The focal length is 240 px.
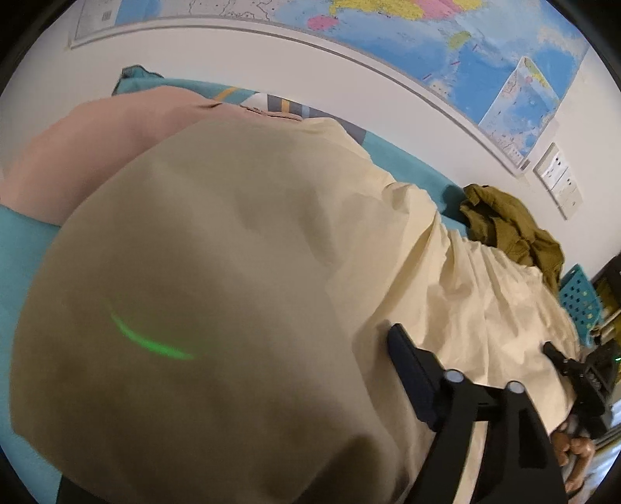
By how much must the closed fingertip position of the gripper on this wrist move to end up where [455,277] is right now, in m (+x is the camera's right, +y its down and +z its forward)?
(0.117, -0.022, 0.039)

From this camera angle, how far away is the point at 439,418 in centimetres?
5.7

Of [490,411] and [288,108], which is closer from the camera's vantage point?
[490,411]

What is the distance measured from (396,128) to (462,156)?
0.428 ft

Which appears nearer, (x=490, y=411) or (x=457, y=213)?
(x=490, y=411)

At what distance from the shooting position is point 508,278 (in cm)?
20.6

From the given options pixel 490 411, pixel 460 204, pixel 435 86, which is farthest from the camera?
pixel 460 204

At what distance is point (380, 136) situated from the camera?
1.045ft

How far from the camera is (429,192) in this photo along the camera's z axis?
0.358m

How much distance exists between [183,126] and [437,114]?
0.339 m

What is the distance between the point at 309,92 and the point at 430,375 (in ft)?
1.139

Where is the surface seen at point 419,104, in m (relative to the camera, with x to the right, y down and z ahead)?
(0.159, -0.232, 0.268)

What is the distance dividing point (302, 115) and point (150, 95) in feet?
0.687

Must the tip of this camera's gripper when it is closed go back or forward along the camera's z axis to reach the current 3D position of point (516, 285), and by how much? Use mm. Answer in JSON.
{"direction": "forward", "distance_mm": 71}

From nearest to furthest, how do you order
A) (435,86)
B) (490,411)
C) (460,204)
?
(490,411), (435,86), (460,204)

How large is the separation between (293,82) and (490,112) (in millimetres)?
312

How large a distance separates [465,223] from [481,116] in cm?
19.0

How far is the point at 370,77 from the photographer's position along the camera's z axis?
24.9cm

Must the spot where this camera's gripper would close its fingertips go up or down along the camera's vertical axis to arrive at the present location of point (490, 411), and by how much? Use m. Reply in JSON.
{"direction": "down", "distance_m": 0.021}

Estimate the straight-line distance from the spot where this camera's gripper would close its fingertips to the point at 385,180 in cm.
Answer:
13.3

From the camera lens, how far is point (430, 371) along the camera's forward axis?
7.6 cm

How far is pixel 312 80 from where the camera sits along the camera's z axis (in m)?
0.260

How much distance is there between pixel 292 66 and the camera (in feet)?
0.800

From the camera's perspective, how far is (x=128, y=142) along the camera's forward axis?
134mm

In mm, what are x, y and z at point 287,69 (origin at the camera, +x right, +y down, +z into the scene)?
(-32, -264, 247)

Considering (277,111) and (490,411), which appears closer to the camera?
(490,411)

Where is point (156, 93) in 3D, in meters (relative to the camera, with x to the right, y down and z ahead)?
(-0.201, -0.219, 0.201)
